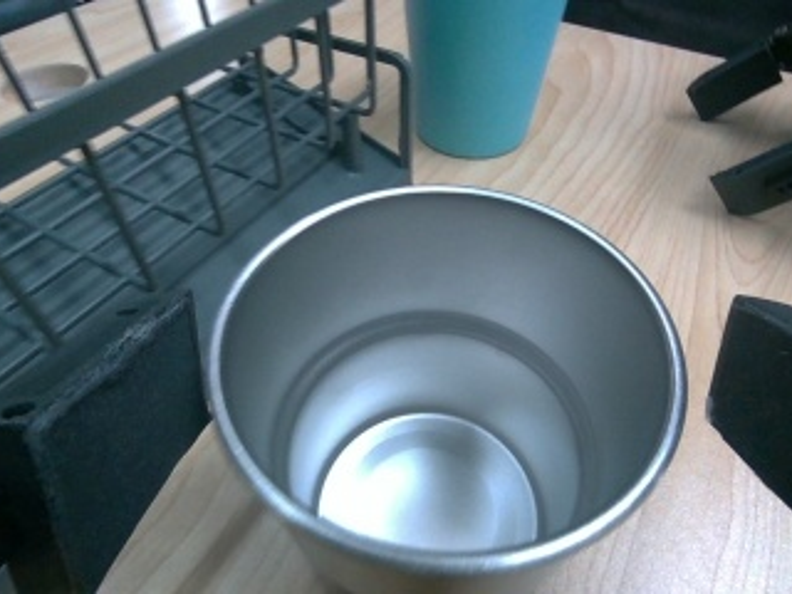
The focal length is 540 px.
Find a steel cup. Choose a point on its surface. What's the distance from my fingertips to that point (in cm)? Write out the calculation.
Where the fingertips would meet: pixel (451, 333), depth: about 11.4 cm
Steel cup: pixel (439, 372), depth: about 14.8 cm
Forward = object depth - fingertip depth = 14.8 - 11.4 = 3.4 cm
Right of the fingertips: about 0.0 cm
Down from the fingertips: about 1.3 cm
Total distance = sqrt(forward^2 + right^2 + down^2) = sqrt(3.4^2 + 0.0^2 + 1.3^2) = 3.6 cm
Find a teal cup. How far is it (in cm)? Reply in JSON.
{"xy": [481, 68], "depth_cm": 23.1}
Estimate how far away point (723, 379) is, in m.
0.09
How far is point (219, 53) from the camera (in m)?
0.13
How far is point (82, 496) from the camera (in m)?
0.06
